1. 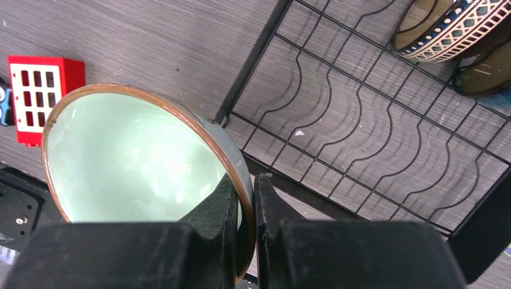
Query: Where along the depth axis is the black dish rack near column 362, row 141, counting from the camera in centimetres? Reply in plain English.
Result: The black dish rack near column 362, row 141 has a depth from the camera of 29.1 cm.
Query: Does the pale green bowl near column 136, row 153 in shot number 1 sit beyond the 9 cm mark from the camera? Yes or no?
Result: yes
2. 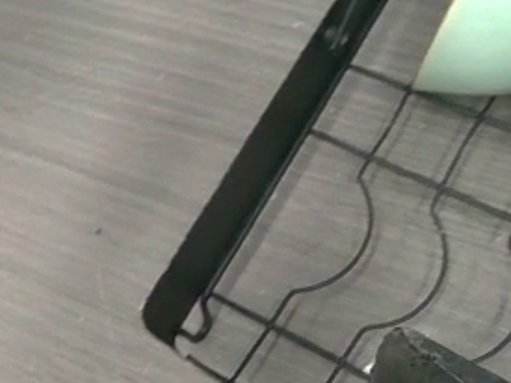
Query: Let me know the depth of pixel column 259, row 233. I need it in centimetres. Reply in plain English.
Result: Looking through the camera, pixel column 259, row 233 is about 39.8 cm away.
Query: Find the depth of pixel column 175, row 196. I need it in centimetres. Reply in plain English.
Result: In this image, the depth of pixel column 175, row 196 is roughly 41.5 cm.
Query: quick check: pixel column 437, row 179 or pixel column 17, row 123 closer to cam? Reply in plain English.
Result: In the depth comparison of pixel column 437, row 179 and pixel column 17, row 123, the closer one is pixel column 437, row 179.
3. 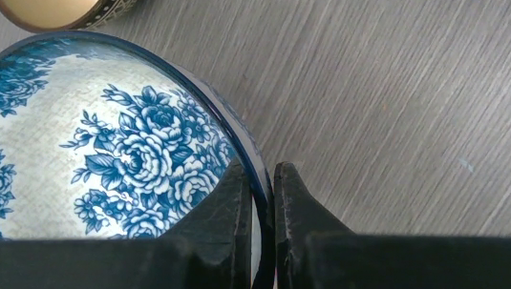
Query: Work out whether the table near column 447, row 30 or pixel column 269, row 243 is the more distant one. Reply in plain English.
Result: Of the table near column 447, row 30 and pixel column 269, row 243, the one farther from the camera is the table near column 447, row 30.
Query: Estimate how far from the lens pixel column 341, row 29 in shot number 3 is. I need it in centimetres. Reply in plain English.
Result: In camera coordinates, pixel column 341, row 29 in shot number 3 has a depth of 23.4 cm.
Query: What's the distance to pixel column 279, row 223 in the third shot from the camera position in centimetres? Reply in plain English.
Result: The distance from the camera to pixel column 279, row 223 in the third shot is 9.1 cm.
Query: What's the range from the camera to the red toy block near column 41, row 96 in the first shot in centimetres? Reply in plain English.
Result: From the lens, the red toy block near column 41, row 96 in the first shot is about 28.0 cm away.
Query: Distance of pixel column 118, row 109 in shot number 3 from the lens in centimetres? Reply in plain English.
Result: The range from the camera to pixel column 118, row 109 in shot number 3 is 16.1 cm.
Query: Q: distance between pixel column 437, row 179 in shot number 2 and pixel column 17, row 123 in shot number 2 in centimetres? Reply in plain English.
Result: The real-world distance between pixel column 437, row 179 in shot number 2 and pixel column 17, row 123 in shot number 2 is approximately 23.1 cm.
